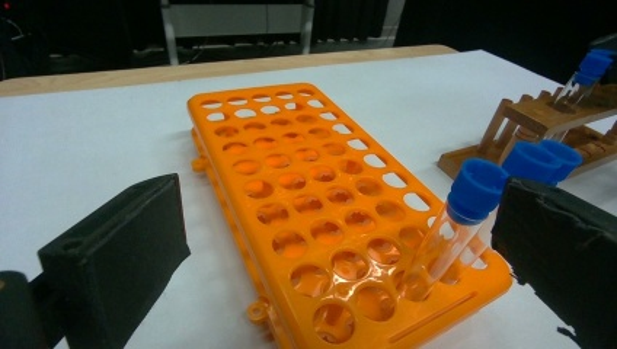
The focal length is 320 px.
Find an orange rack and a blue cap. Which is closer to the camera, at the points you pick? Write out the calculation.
Orange rack: pixel (331, 211), depth ≈ 18.6 cm
Blue cap: pixel (475, 195), depth ≈ 10.0 cm
Depths: 10.0 < 18.6
Closer: blue cap
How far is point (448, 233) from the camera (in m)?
0.118
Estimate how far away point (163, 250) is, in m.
0.076
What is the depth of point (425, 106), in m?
0.418
